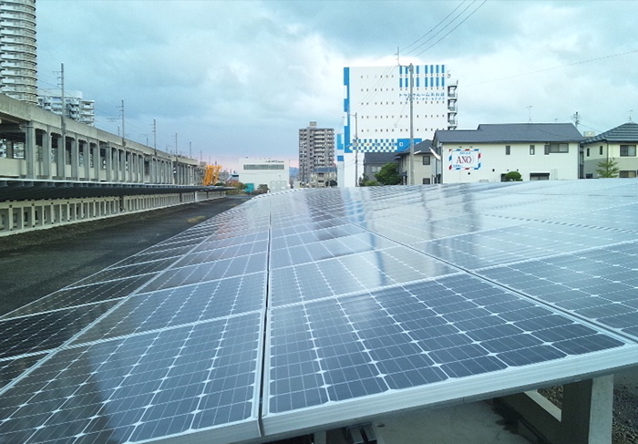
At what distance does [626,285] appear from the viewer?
4.42 meters

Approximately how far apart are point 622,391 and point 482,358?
7.32m

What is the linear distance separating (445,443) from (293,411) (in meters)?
4.67

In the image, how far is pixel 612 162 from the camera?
5153 centimetres

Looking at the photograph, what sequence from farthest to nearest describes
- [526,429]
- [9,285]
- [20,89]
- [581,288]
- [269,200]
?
[20,89] > [269,200] > [9,285] > [526,429] > [581,288]

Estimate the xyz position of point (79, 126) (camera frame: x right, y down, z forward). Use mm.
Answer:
(-20885, -8354, 40344)

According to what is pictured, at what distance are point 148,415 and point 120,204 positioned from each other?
149 ft

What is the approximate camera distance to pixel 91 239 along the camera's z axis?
28.3 m

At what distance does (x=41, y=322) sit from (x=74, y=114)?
67.7 metres

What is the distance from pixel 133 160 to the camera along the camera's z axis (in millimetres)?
62156

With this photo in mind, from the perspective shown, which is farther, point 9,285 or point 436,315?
point 9,285

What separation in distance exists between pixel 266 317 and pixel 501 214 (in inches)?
284

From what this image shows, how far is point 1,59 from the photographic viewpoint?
2509 inches

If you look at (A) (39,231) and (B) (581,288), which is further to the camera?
(A) (39,231)

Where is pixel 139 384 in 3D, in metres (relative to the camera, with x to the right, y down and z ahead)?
(-1.55, 1.40, 3.99)

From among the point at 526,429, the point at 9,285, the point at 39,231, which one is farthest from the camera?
the point at 39,231

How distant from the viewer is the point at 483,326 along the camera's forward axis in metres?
3.97

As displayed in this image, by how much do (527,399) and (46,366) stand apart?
21.0 ft

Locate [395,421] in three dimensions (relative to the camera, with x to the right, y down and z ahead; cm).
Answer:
(124, 326, 755)

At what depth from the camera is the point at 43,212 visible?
28625 millimetres

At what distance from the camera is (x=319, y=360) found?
12.6 feet

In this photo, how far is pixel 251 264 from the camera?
29.1 ft

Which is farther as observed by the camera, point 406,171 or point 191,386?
point 406,171
